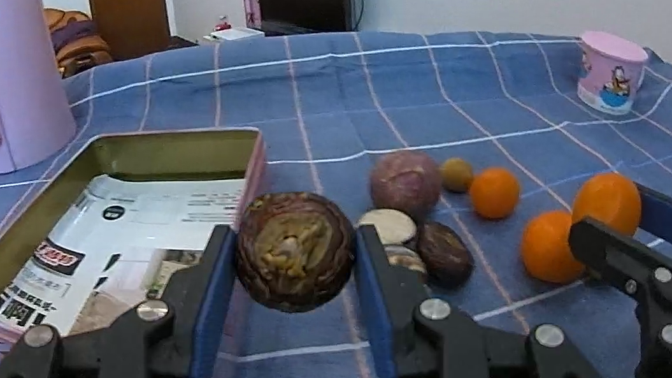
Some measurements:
The camera is separated from the pink tin @ (x=614, y=62) by 0.342 meters.
Width-wise, the wrinkled dark purple-brown round fruit @ (x=296, y=241) comes in at 0.033 meters.
Looking through the camera, the wrinkled dark purple-brown round fruit @ (x=296, y=241) is about 0.103 meters away.
